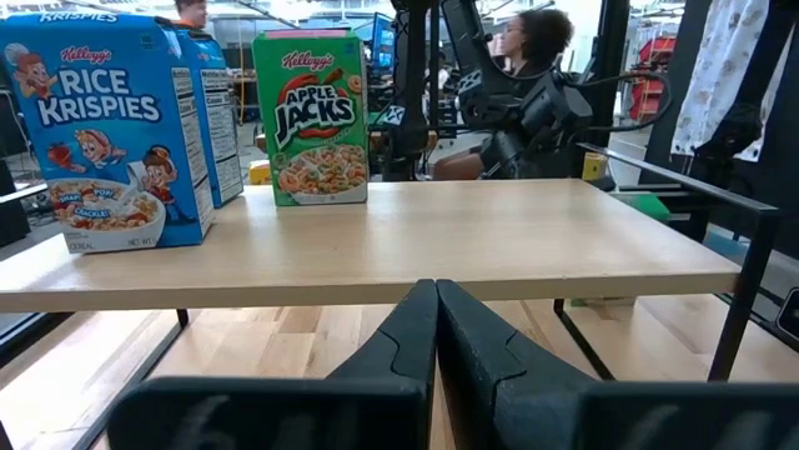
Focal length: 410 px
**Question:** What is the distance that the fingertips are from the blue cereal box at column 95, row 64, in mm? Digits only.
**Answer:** 214

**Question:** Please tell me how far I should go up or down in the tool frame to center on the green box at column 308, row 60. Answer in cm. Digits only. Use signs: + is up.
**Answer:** 6.9

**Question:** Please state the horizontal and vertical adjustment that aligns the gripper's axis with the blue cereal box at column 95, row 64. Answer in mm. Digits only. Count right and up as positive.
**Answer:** -165, 64

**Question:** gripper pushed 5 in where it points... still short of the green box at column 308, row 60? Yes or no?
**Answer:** Yes.

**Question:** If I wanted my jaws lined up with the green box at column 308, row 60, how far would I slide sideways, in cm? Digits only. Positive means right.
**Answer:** -7.4

